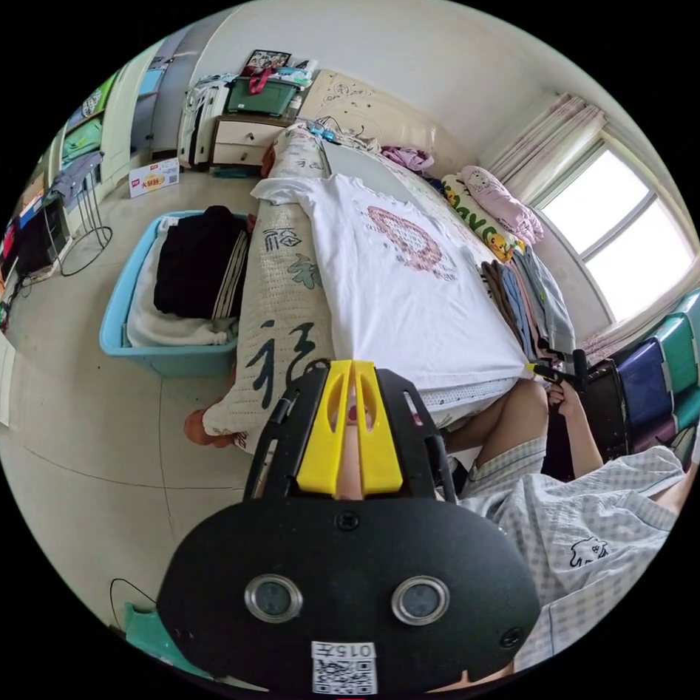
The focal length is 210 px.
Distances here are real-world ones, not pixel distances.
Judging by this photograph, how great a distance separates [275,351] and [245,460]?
0.54 meters

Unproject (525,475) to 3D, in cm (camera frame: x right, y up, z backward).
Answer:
(43.6, -30.9, -34.4)

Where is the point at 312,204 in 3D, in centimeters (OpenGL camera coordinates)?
(-9.1, 34.7, -42.4)

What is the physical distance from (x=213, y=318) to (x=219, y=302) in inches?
1.83

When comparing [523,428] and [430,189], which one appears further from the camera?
[430,189]

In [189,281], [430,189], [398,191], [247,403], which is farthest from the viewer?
[430,189]

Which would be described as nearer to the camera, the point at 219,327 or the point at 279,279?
the point at 279,279

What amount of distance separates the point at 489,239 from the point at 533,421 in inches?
56.68

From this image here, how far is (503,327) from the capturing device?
55.2 cm

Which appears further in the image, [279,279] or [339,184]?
[339,184]

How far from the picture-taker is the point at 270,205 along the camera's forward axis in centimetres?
42.3

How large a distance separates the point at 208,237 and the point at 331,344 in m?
0.60

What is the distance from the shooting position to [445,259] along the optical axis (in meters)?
0.59

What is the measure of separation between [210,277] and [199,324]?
0.453 ft

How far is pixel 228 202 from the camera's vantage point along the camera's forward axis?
1.06 meters

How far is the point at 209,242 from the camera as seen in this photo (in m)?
0.51

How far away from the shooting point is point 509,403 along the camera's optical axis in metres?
0.52

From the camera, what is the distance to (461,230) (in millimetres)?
1061

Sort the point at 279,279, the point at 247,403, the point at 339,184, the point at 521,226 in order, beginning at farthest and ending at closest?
1. the point at 521,226
2. the point at 339,184
3. the point at 279,279
4. the point at 247,403

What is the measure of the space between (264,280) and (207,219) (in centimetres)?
53.2

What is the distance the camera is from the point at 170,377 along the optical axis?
54.3cm

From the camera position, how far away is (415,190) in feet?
3.66

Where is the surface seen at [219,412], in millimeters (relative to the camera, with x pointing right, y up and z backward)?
(-183, -86, -249)
